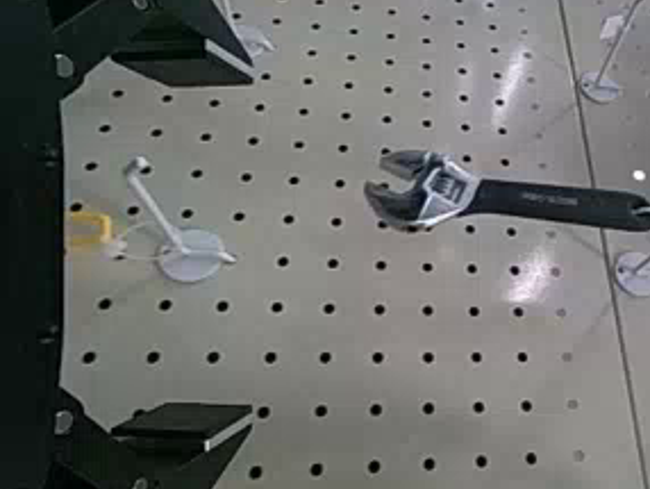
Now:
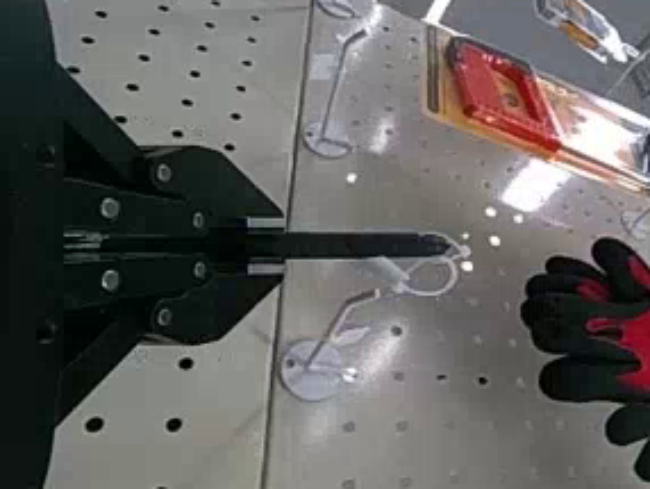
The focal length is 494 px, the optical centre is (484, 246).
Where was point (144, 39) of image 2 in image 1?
[456, 31]
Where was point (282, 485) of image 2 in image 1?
[636, 354]
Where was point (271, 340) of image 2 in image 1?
[602, 253]
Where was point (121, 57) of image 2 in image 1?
[448, 50]
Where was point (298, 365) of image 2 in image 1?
[627, 271]
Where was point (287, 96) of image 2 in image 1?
[560, 54]
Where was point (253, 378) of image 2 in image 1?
[599, 281]
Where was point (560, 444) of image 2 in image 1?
out of view
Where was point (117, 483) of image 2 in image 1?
[541, 348]
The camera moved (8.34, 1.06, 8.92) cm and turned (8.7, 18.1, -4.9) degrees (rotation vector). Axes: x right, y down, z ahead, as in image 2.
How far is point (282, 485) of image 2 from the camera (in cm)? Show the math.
Same point in image 1: (636, 354)
Lens distortion: small
Corrected for the turn = (636, 354) rotated by (-8.7, -18.1, 4.9) degrees = (466, 436)
Disparity in x = 466 - 282 = 184 px
Pixels from centre = 466 - 484 = -18 px
Depth = (focal length * move right - pixels from centre * move ahead) / disparity = (494 * 8.34 - (-18) * 8.92) / 184 = (4119.96 - (-160.56)) / 184 = 4280.52 / 184 = 23.3 cm
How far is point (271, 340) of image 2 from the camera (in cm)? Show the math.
Same point in image 1: (602, 253)
Lens distortion: small
Corrected for the turn = (602, 253) rotated by (-8.7, -18.1, 4.9) degrees = (440, 332)
Disparity in x = 440 - 271 = 169 px
Pixels from centre = 440 - 484 = -44 px
Depth = (focal length * move right - pixels from centre * move ahead) / disparity = (494 * 8.34 - (-44) * 8.92) / 169 = (4119.96 - (-392.48)) / 169 = 4512.44 / 169 = 26.7 cm
